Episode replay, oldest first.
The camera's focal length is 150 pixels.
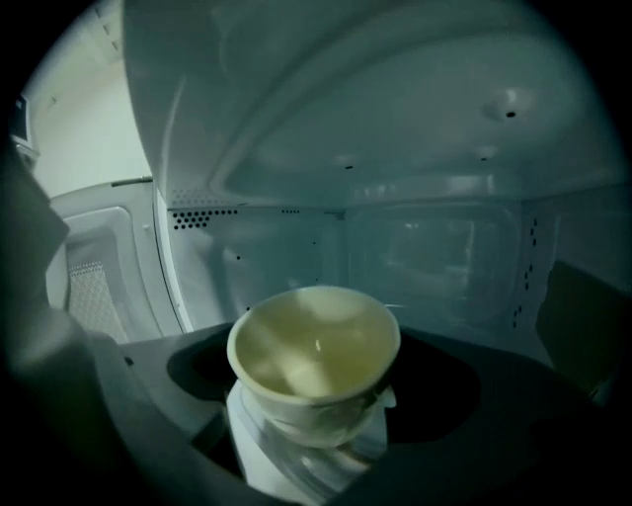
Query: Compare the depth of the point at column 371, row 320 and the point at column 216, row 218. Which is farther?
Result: The point at column 216, row 218
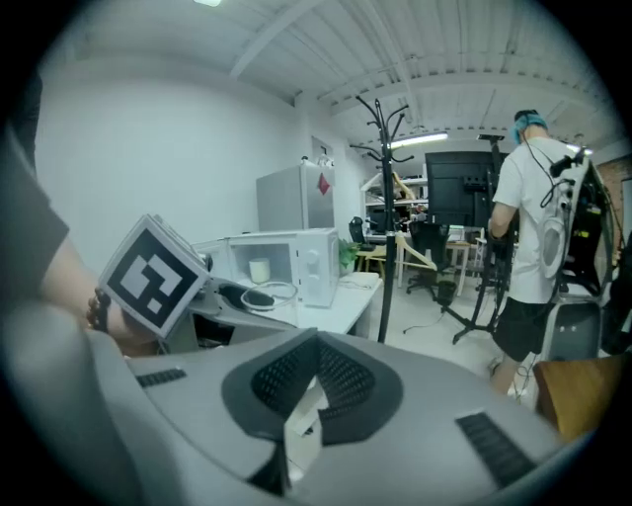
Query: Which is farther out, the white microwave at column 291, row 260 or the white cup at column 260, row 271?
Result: The white cup
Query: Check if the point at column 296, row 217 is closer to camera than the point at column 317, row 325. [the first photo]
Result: No
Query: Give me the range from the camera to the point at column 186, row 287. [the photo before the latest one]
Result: 101 millimeters
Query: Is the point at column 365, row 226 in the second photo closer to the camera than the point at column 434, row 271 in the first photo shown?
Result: No
